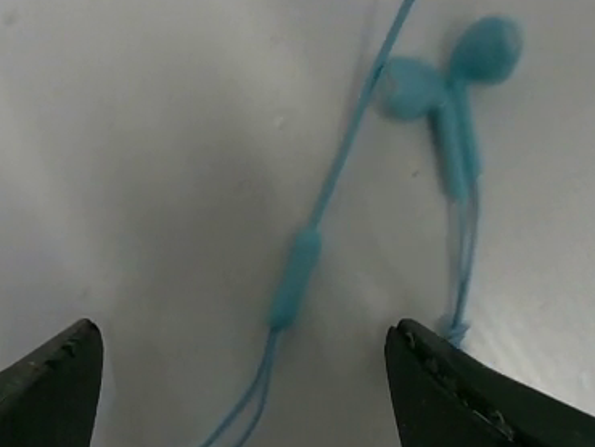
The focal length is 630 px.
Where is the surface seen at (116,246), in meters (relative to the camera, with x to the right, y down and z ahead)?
(-0.046, 0.006, 0.158)

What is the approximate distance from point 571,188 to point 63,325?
0.424ft

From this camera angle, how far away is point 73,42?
0.533 ft

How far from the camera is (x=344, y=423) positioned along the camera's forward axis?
0.15 metres

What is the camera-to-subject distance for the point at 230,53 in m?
0.16

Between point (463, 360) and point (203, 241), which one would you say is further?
point (203, 241)

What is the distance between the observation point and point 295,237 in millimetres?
156

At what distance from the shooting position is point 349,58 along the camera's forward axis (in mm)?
160

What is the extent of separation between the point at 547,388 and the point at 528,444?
0.265 ft

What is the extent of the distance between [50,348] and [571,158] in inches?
4.95

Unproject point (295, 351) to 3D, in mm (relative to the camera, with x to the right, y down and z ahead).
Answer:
(-1, 31, 154)

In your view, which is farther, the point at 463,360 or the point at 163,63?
the point at 163,63

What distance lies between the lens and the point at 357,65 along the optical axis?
0.523ft

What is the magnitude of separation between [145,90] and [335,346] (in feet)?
0.26

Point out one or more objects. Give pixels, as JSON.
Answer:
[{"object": "thin blue cable", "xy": [298, 272]}]

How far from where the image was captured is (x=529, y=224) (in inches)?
6.10

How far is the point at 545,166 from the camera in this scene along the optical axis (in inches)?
6.14
